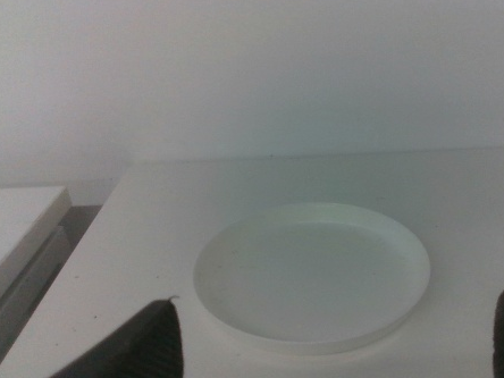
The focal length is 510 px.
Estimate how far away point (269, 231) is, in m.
0.485
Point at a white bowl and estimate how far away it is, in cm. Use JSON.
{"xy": [313, 273], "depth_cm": 42.9}
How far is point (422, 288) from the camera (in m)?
0.389
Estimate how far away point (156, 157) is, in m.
0.638
